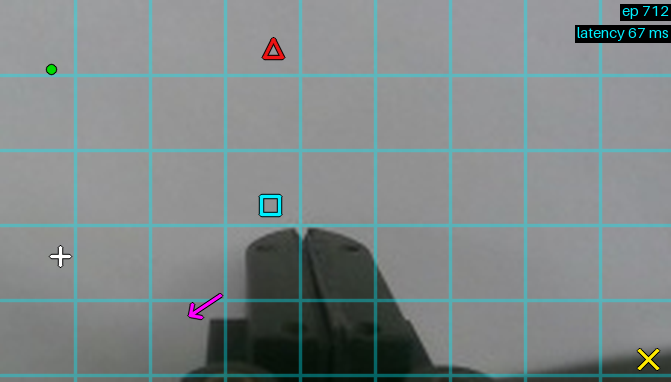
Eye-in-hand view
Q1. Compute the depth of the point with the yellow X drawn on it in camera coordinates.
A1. 11.5 centimetres

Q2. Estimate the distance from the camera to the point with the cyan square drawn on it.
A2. 11.6 centimetres

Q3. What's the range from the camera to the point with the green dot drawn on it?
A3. 11.8 centimetres

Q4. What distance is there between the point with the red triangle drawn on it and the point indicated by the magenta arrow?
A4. 5.2 centimetres

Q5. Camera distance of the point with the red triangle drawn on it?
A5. 12.4 centimetres

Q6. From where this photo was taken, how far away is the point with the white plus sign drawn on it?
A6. 11.0 centimetres

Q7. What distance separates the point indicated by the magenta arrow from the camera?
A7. 10.9 centimetres

